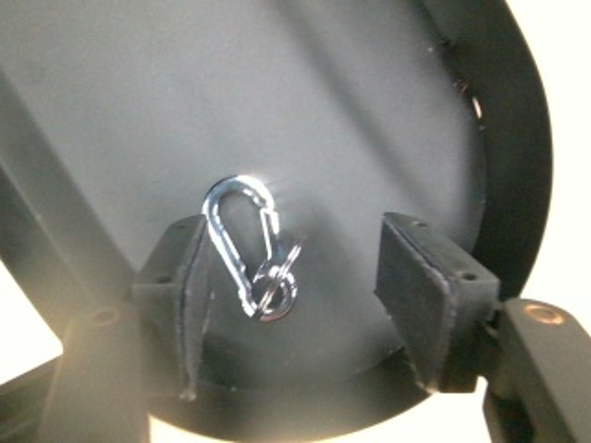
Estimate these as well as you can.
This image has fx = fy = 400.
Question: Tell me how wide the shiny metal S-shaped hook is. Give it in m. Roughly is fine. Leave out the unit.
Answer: 0.02

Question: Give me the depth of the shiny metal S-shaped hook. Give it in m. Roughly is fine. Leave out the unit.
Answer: 0.14

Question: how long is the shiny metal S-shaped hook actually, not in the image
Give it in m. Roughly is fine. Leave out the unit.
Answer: 0.05

